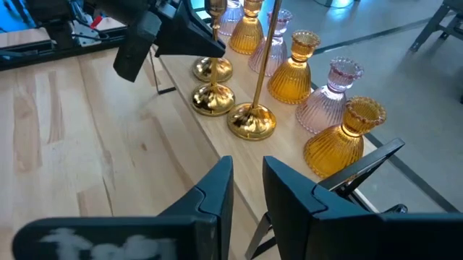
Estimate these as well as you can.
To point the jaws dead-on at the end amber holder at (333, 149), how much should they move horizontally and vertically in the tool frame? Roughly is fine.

Right by 0.11m, down by 0.06m

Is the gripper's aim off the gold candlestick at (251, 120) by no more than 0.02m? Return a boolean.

False

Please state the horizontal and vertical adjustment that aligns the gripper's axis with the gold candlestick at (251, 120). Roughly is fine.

Right by 0.02m, down by 0.04m

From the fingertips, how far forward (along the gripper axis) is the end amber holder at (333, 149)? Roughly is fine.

0.14m

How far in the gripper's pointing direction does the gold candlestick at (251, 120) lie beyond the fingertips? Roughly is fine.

0.20m

